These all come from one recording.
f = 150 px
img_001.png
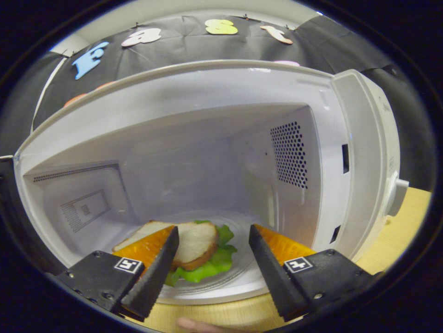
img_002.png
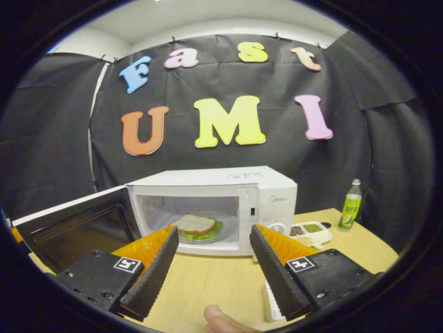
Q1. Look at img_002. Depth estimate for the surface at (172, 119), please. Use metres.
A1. 0.705

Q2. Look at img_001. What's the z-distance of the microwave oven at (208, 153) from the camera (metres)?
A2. 0.327

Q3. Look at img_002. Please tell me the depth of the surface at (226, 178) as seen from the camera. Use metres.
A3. 0.386

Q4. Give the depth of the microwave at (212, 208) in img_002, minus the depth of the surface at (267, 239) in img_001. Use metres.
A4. 0.519

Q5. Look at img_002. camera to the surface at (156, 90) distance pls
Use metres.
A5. 0.691

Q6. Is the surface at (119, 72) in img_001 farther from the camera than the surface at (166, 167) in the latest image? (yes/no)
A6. No.

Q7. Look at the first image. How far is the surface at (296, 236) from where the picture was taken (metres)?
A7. 0.132

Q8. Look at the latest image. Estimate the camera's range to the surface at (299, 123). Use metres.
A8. 0.658

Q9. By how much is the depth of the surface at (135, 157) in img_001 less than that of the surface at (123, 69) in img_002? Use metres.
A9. 0.364

